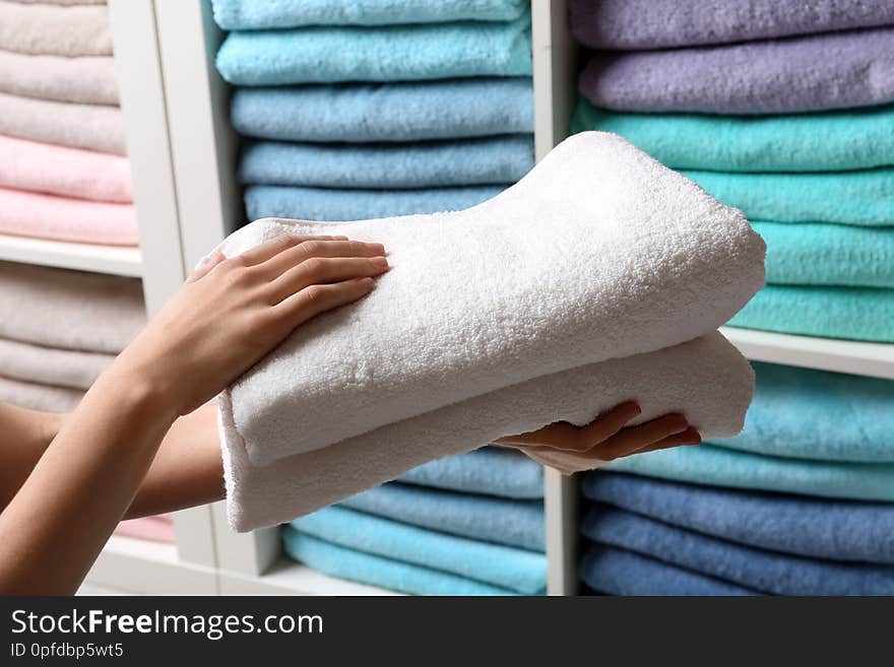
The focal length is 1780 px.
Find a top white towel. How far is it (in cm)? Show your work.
Pixel: (504, 294)
Edges: (228, 396), (740, 213)
Apparent size = √((740 − 228)² + (396 − 213)²) = 544 px
True size ≈ 37.0 cm
Depth = focal length × true size ÷ apparent size = 1780 × 37.0 ÷ 544 = 121.1 cm
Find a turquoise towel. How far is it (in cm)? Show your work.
Pixel: (376, 53)
Edges: (217, 59), (528, 47)
Apparent size = √((528 − 217)² + (59 − 47)²) = 311 px
True size ≈ 28.8 cm
Depth = focal length × true size ÷ apparent size = 1780 × 28.8 ÷ 311 = 164.8 cm
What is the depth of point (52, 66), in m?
1.847
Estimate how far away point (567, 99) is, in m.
1.625
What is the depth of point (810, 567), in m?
1.677
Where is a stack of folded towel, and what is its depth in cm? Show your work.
Pixel: (438, 529)
Edges: (285, 545), (541, 519)
Apparent size = √((541 − 285)² + (545 − 519)²) = 257 px
True size ≈ 26.7 cm
Depth = focal length × true size ÷ apparent size = 1780 × 26.7 ÷ 257 = 184.9 cm
